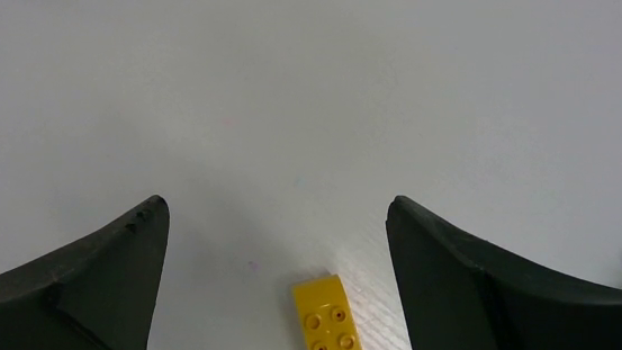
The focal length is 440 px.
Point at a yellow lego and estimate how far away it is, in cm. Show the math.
Pixel: (321, 301)
Edge pixels: (305, 337), (353, 324)
Span in pixels = sqrt((353 - 305)^2 + (337 - 324)^2) = 50 px
Actual span: about 3.0 cm
Depth = focal length * actual span / span in pixels = 440 * 3.0 / 50 = 26.4 cm
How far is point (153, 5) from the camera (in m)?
0.378
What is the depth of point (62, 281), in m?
0.078
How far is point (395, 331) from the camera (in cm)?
29.3
